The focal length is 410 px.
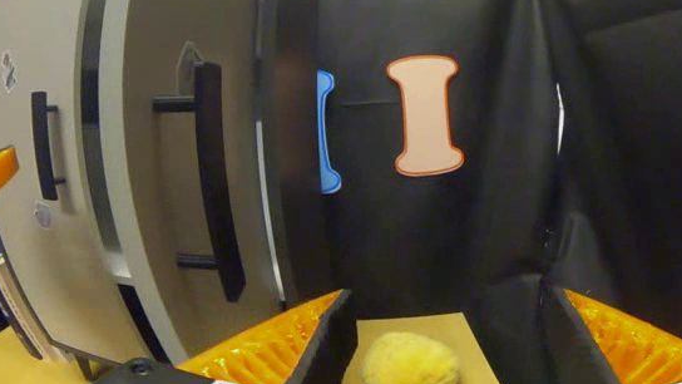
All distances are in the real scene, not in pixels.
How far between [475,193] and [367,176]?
0.311 metres

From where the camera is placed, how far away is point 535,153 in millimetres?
928

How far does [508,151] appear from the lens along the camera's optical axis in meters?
0.963

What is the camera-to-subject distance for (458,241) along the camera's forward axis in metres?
1.049

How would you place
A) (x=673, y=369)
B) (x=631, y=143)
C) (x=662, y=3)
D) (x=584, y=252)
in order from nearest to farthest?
(x=673, y=369) → (x=662, y=3) → (x=631, y=143) → (x=584, y=252)

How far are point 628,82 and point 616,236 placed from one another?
37.4cm

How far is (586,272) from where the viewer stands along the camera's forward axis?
2.726ft

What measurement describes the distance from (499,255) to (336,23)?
0.808 m

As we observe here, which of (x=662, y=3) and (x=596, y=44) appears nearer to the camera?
(x=662, y=3)

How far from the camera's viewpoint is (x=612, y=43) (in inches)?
20.89

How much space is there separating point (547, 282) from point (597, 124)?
21.54 inches

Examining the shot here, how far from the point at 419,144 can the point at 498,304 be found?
1.830 feet

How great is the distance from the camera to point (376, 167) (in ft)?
3.060

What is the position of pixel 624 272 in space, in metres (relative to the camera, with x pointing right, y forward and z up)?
(0.562, 0.666, -0.219)

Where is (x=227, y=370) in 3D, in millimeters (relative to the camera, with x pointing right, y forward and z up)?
(-37, 108, -61)

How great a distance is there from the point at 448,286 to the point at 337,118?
60.9 centimetres

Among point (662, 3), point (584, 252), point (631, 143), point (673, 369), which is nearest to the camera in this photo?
point (673, 369)

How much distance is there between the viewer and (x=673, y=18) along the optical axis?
0.374m

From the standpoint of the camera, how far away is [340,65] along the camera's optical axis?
85.3 centimetres

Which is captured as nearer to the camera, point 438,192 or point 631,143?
point 631,143

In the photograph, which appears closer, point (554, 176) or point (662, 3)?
point (662, 3)

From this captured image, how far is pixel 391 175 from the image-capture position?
94.5 cm

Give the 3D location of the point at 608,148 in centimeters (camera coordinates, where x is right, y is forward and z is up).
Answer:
(52.0, 65.6, 8.2)
